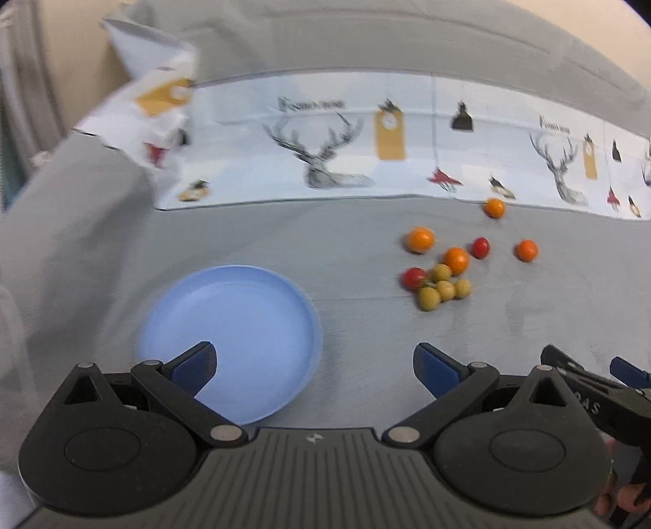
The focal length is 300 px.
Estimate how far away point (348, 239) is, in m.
0.439
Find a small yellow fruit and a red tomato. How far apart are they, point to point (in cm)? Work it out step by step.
Small yellow fruit: pixel (428, 296), depth ≈ 35.2 cm
Red tomato: pixel (412, 278), depth ≈ 37.2 cm
Difference in the image plane ≈ 2.7 cm
Depth difference = 37.2 - 35.2 = 2.0 cm
Distance = √(difference in the image plane² + depth difference²) = √(2.7² + 2.0²) = 3.4 cm
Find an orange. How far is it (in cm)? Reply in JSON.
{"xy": [455, 258], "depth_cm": 38.1}
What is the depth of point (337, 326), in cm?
34.5
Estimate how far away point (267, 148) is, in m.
0.562
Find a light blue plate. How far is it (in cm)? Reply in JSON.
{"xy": [263, 327], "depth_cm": 33.2}
